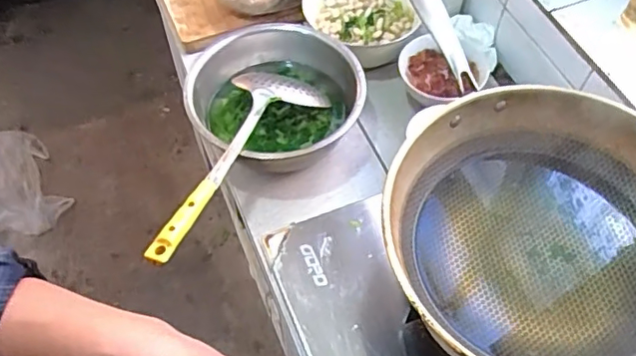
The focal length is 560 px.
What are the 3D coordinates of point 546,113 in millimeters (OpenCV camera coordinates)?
(245, -69, 595)

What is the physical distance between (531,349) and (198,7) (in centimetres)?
77.3

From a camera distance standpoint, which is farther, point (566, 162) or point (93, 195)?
point (93, 195)

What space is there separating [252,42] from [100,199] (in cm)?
100.7

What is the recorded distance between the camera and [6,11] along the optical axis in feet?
6.751

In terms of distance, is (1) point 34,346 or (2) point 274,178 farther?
(2) point 274,178

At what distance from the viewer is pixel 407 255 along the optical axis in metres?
0.558

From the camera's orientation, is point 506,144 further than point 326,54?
No

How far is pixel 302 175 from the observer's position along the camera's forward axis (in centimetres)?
83.4

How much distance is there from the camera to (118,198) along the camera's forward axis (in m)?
1.655

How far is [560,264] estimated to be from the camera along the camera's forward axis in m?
0.565

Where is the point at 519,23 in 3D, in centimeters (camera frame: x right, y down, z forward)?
(31.8, -24.3, 88.4)

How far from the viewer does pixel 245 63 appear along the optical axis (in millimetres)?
897

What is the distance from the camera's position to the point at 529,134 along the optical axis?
0.615 meters

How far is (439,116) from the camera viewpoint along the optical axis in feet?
1.925

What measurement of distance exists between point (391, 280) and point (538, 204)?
18.2cm

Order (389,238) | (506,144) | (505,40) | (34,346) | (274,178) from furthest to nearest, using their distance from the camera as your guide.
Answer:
(505,40) → (274,178) → (506,144) → (389,238) → (34,346)

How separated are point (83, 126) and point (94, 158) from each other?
201 millimetres

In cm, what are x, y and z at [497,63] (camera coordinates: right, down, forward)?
(29.2, -18.6, 90.7)

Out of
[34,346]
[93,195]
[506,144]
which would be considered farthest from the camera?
[93,195]

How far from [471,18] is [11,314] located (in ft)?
2.742

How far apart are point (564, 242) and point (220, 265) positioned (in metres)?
1.125

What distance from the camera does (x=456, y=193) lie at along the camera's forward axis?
0.604 metres
